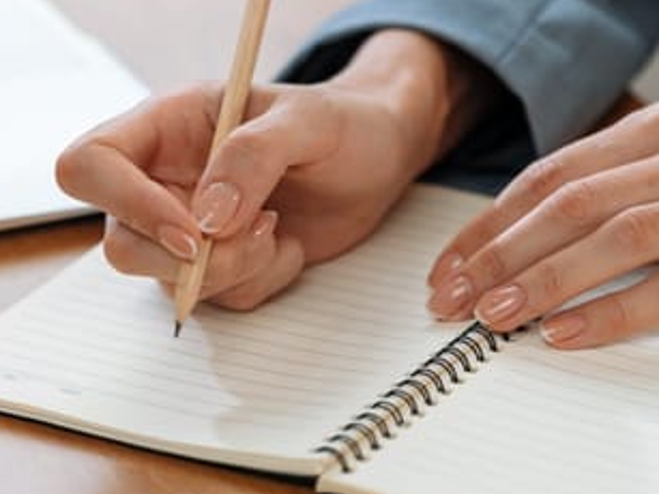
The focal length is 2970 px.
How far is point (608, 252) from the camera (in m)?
1.025
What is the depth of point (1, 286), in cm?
106.1
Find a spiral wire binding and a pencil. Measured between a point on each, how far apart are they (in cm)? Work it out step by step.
Spiral wire binding: pixel (411, 396), depth ≈ 97.5 cm
Pencil: pixel (243, 69), depth ≈ 102.2 cm
Gap across the image ≈ 12.1 cm
Depth gap = 102.2 − 97.5 = 4.7 cm
Distance = √(gap across the image² + depth gap²) = √(12.1² + 4.7²) = 13.0 cm
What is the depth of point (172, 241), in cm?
99.6
